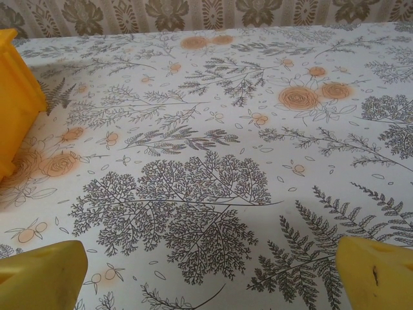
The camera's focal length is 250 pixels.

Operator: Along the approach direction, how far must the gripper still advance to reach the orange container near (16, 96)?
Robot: Approximately 6.7 in.
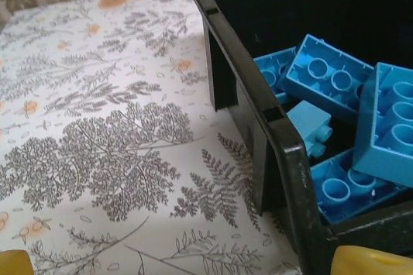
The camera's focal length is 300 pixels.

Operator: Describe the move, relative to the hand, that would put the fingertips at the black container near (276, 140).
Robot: 1.4 in to the right, 1.1 in up, 1.3 in forward.
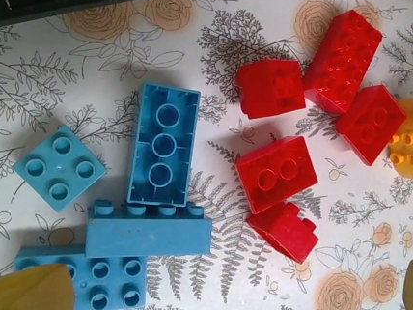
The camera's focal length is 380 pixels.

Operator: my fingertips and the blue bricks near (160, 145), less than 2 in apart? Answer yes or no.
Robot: No.
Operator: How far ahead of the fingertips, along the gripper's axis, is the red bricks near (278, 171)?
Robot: Approximately 5.1 in.
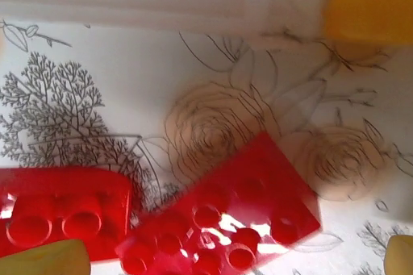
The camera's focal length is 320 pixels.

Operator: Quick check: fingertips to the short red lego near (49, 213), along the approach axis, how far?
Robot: Approximately 0.6 in.
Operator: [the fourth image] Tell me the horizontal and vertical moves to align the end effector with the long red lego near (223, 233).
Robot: 0.2 in to the left, 0.2 in up.
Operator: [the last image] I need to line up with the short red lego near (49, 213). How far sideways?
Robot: 2.5 in to the left.
